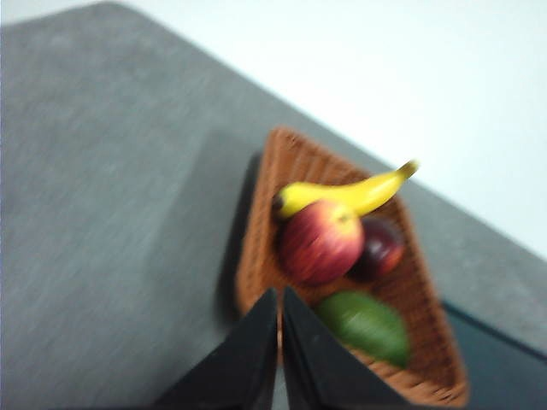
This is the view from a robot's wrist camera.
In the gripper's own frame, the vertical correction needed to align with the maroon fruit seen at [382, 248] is 4.1 inches down.
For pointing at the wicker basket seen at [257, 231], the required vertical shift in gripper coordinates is down.
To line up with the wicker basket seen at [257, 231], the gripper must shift left.
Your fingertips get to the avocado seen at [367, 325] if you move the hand 2.5 inches right, 4.4 inches down and 5.2 inches forward.
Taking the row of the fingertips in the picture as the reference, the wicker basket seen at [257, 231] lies above it.
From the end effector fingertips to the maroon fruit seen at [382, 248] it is 11.0 inches.
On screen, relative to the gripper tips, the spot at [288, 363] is lower.
